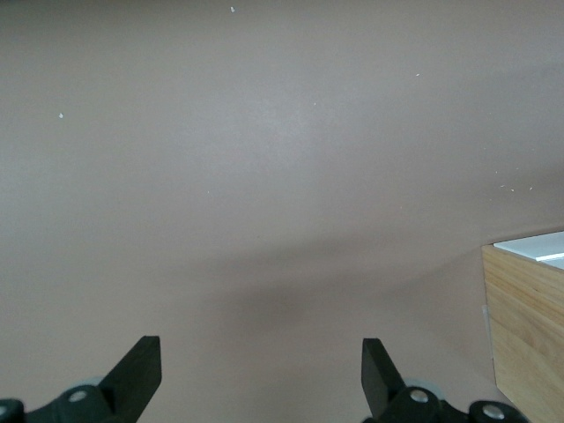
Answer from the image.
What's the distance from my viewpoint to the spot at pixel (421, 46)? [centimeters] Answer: I'd estimate 52.2 centimeters.
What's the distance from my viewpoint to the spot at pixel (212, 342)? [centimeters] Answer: I'd estimate 57.6 centimeters.
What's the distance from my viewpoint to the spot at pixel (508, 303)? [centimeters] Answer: I'd estimate 51.1 centimeters.
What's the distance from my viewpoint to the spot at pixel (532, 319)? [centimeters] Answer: I'd estimate 46.0 centimeters.
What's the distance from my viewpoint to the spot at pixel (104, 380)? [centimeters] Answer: I'd estimate 11.6 centimeters.
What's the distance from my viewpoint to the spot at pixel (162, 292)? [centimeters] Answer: I'd estimate 56.7 centimeters.
